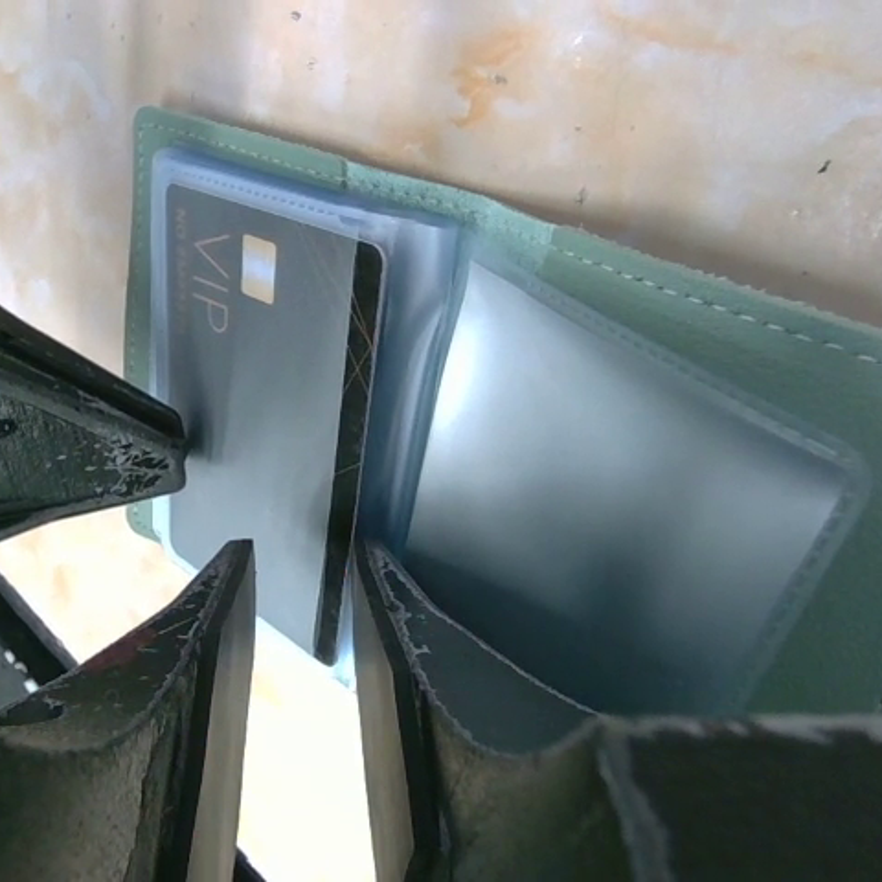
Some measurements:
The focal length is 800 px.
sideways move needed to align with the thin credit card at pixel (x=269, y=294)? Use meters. Left by 0.006 metres
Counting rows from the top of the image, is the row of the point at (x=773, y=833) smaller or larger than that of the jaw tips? Larger
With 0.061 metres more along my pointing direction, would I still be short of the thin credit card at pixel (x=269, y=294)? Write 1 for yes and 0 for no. 0
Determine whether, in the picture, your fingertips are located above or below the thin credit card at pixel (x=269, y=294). Below
